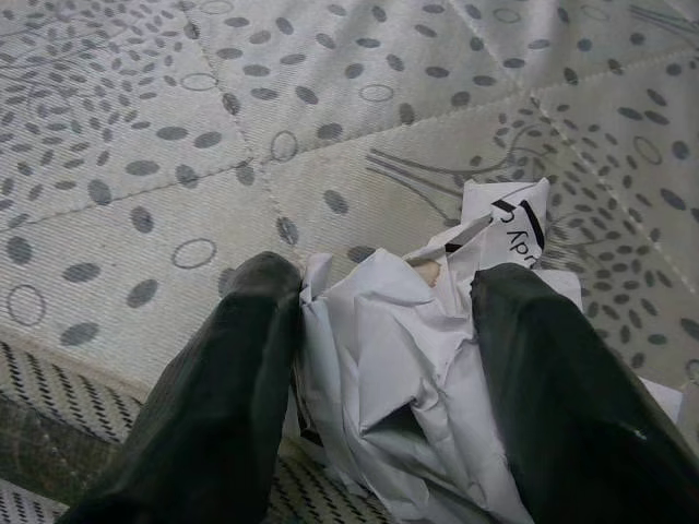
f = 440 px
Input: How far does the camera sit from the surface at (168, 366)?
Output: ~7.2cm
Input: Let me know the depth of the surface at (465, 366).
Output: ~8.6cm
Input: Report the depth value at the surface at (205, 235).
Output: ~11.4cm
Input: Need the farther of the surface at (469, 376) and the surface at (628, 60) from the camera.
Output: the surface at (628, 60)
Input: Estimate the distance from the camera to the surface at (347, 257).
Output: ~11.2cm
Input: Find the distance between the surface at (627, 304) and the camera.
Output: ~12.0cm
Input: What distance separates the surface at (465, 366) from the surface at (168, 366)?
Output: ~5.4cm
